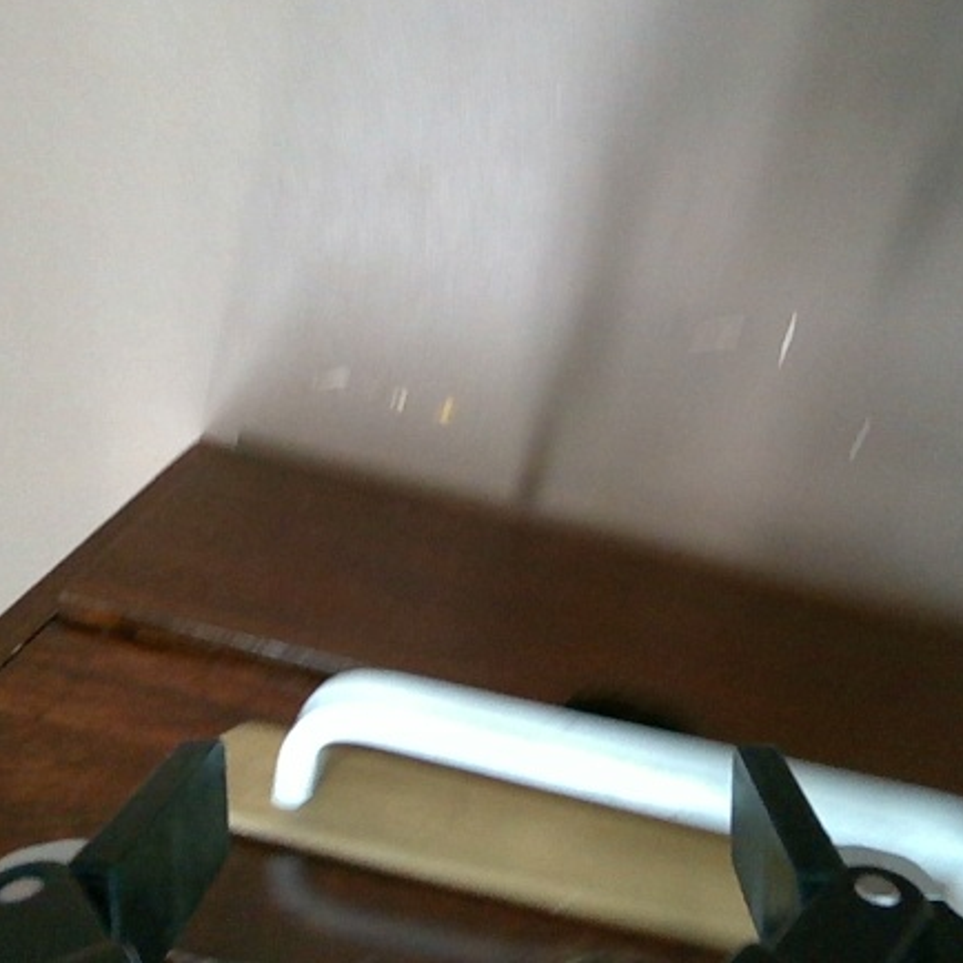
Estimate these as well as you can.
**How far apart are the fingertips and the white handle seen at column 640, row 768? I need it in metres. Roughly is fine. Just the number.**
0.04

